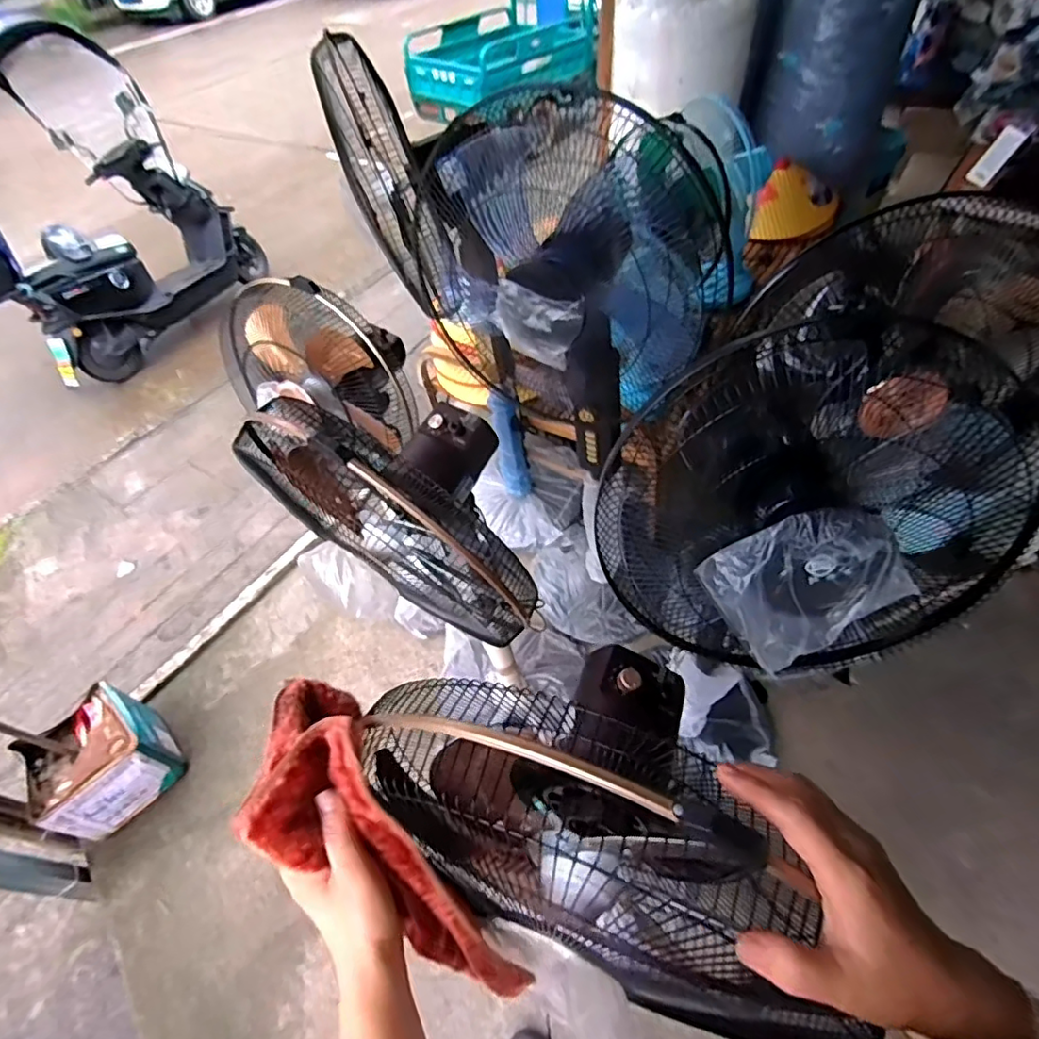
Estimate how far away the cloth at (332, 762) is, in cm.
42.3
